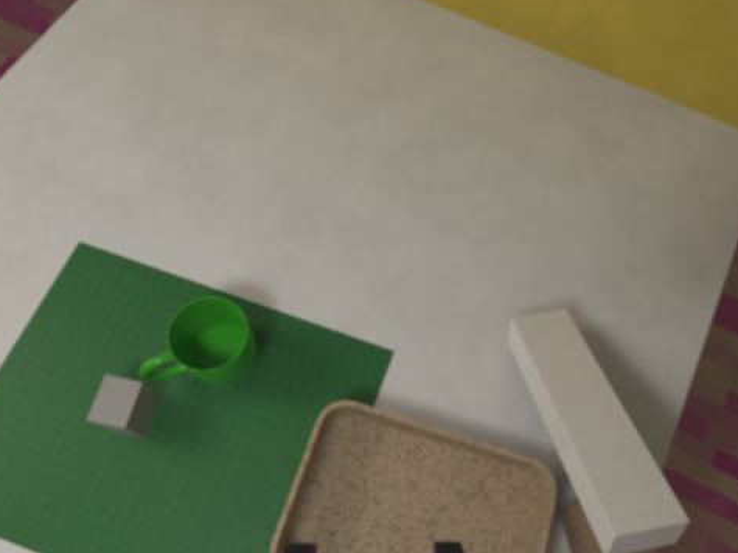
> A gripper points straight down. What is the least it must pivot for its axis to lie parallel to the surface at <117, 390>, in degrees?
90
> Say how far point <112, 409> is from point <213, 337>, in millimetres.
117
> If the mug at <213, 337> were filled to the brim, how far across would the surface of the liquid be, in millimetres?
71
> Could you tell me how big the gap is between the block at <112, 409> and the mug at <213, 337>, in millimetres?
5
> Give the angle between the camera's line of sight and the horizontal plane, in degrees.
64
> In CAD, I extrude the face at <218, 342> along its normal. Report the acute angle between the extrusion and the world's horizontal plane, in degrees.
90
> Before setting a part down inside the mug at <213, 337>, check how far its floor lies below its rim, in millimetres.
59
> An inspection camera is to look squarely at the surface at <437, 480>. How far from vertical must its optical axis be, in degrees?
0
